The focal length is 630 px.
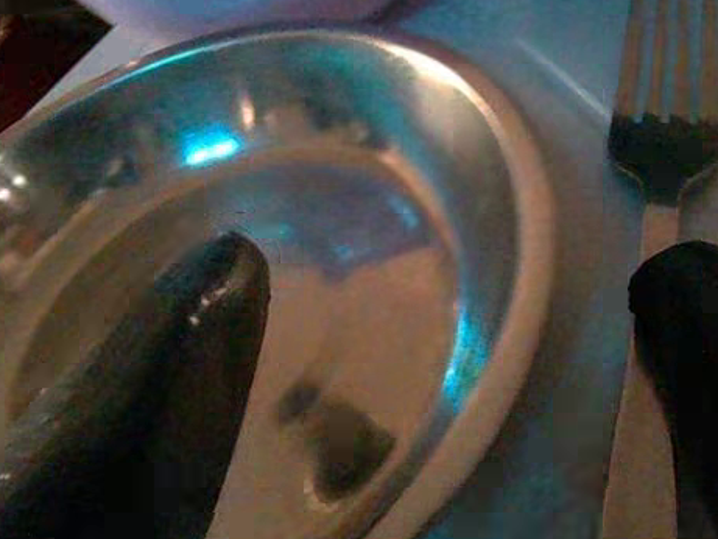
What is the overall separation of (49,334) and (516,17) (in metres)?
0.15

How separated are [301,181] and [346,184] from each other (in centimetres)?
1.3

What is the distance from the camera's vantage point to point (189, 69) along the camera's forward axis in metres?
0.16

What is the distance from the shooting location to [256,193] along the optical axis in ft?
0.53

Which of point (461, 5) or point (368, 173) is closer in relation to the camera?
point (368, 173)

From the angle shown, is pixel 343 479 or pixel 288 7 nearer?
pixel 343 479

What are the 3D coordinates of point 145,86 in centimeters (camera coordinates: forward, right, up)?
(16.5, -5.5, 4.8)

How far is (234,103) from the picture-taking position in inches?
6.46

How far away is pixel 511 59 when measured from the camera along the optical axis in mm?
163

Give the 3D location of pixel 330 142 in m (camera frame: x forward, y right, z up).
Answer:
(0.155, -0.007, 0.032)

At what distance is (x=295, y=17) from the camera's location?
16.3 cm

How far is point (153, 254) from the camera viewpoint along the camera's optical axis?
0.541ft

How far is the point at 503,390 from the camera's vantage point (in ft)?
0.28

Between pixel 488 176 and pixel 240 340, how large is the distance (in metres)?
0.06

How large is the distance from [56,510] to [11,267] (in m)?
0.13

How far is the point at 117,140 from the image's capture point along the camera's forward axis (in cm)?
17.1

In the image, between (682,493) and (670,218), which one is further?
(670,218)

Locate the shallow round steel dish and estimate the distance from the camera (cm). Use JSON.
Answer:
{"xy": [371, 175], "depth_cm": 14.7}

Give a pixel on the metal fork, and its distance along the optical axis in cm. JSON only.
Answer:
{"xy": [661, 228], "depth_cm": 11.3}
